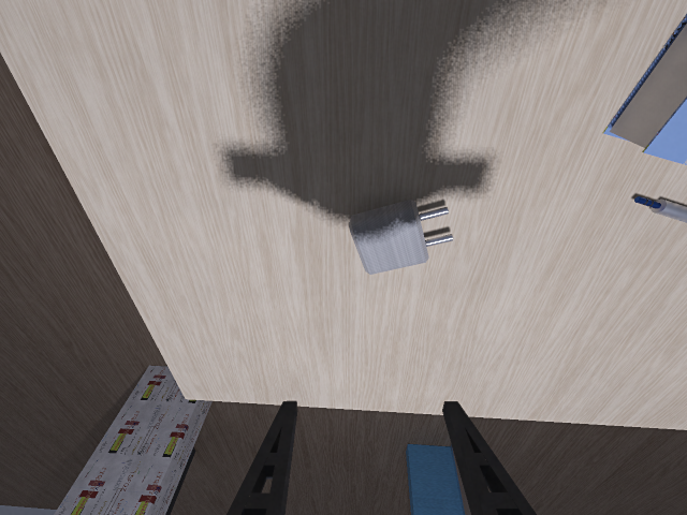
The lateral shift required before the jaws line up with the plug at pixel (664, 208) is 16.7 cm right.
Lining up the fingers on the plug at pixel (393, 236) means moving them 2.1 cm right and 1.0 cm up.
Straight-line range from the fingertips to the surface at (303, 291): 14.5 cm.
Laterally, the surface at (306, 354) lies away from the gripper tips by 4.0 cm left.
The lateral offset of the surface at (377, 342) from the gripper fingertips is 2.0 cm right.
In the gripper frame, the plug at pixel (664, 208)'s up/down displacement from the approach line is 2.9 cm up.
